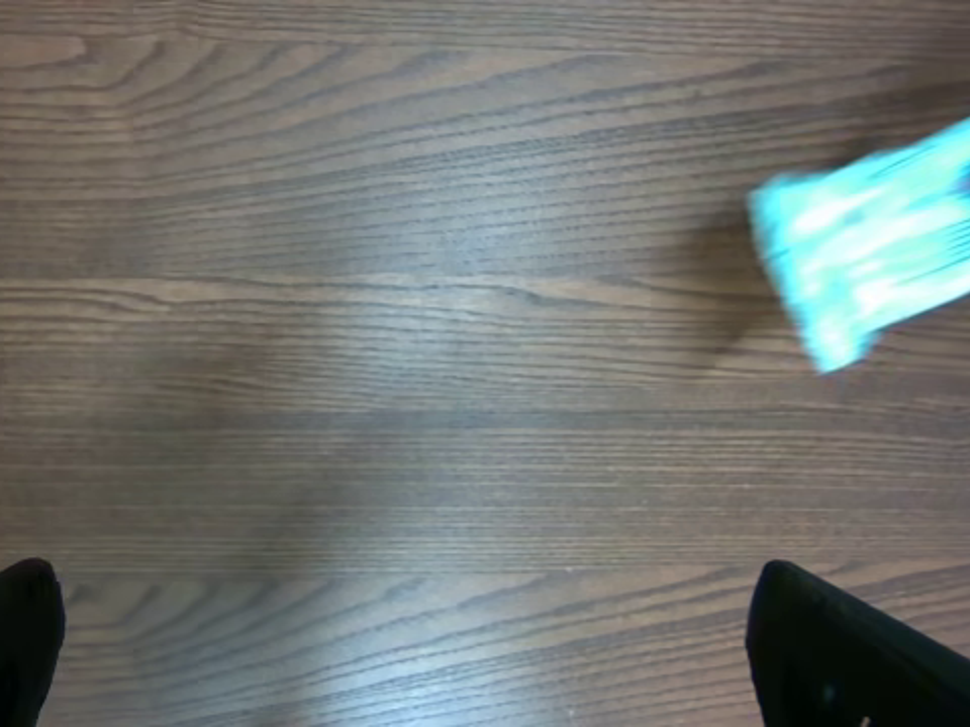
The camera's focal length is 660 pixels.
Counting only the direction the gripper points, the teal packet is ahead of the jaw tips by 20.7 cm.
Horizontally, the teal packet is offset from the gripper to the right.
